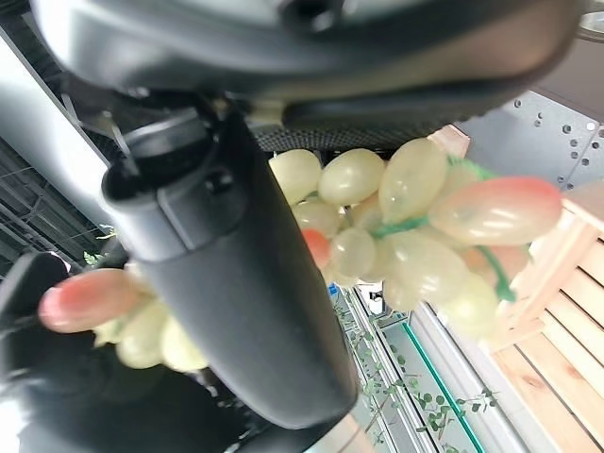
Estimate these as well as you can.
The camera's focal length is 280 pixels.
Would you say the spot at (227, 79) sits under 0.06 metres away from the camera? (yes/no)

yes

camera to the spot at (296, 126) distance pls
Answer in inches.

~2.6 inches

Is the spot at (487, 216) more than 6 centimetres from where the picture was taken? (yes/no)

yes

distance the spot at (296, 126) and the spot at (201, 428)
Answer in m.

~0.115 metres

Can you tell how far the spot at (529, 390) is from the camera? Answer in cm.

~51.2 centimetres

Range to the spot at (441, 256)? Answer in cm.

~8.6 centimetres

